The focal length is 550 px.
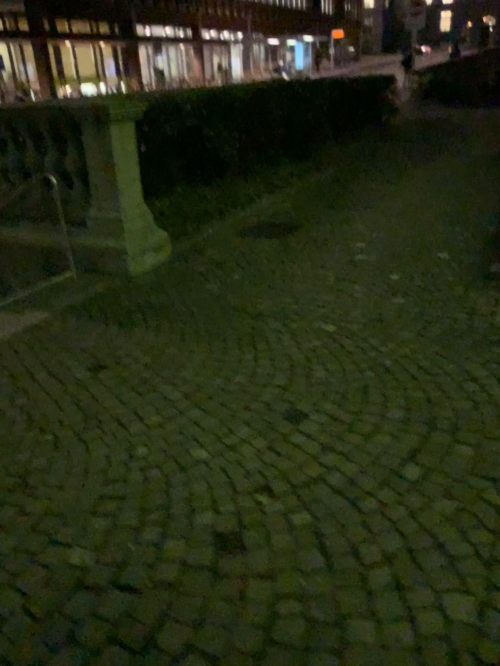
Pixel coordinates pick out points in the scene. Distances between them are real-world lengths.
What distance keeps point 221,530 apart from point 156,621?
0.40m

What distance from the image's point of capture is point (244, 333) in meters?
3.74

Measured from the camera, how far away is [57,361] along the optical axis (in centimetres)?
351

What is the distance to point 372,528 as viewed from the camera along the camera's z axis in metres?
2.04

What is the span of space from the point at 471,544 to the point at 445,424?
0.79 m

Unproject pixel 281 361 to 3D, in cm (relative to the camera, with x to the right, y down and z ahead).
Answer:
(20, 22, 333)

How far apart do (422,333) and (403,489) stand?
62.9 inches

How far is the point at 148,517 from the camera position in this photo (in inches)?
84.8

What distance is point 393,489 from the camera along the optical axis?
7.31 feet

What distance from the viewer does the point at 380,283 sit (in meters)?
4.30

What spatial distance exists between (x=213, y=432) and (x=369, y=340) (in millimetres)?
1361

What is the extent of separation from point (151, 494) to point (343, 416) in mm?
1021

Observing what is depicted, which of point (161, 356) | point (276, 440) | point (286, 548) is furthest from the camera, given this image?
point (161, 356)

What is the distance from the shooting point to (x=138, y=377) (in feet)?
10.7

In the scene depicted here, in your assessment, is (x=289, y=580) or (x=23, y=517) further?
(x=23, y=517)

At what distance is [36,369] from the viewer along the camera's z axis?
3.38m

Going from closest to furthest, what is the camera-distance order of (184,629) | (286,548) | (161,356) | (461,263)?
(184,629) → (286,548) → (161,356) → (461,263)

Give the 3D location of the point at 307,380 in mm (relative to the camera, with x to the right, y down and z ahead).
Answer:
(330, 306, 3113)

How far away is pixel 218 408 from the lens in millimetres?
2854

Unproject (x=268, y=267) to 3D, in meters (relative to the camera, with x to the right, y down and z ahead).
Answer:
(0.16, -0.49, 4.64)

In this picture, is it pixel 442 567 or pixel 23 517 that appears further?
pixel 23 517

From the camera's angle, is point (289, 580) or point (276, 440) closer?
point (289, 580)

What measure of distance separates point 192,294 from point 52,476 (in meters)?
2.26
